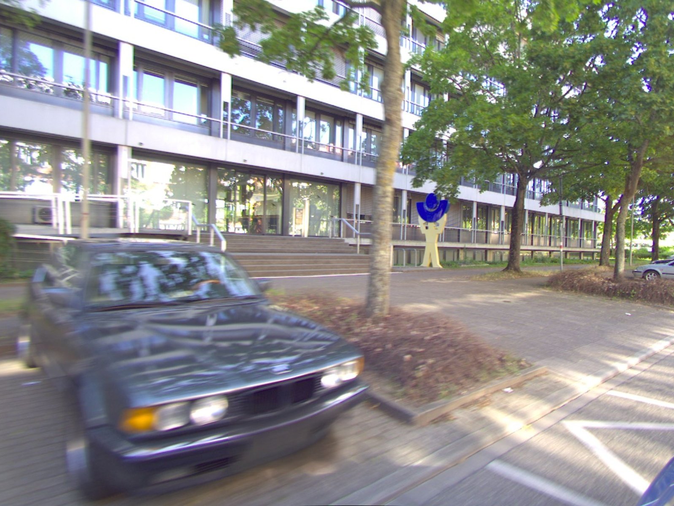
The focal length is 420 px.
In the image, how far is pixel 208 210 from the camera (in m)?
18.4

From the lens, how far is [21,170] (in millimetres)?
14476

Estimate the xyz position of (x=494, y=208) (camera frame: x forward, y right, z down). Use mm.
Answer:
(32954, 12623, -3461)

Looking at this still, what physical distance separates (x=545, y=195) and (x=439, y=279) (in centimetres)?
1077

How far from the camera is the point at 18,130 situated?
14.2 m

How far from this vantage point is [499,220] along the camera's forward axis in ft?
112

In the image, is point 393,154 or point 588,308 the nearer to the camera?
point 393,154

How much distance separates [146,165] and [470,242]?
20.8 m

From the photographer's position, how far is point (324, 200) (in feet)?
75.1

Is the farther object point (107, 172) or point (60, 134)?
point (107, 172)

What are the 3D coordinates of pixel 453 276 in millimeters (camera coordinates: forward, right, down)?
(15256, 4299, 845)

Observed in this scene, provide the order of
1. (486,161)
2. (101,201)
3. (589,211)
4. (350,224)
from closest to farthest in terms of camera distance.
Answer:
(486,161) < (101,201) < (350,224) < (589,211)

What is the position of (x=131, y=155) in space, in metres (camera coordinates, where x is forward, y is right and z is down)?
(16.99, -8.21, -3.75)

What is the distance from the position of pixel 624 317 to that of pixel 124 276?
928 centimetres

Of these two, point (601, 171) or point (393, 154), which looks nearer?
point (393, 154)

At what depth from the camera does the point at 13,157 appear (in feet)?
47.1

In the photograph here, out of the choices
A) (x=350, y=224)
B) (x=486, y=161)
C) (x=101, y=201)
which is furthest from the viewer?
(x=350, y=224)

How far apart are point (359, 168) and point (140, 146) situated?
10.7 meters

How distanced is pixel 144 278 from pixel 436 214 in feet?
54.6

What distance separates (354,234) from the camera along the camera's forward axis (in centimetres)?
2221

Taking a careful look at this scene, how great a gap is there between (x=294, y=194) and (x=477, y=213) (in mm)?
17875

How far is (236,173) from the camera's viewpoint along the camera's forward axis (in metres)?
19.3

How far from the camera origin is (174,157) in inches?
691
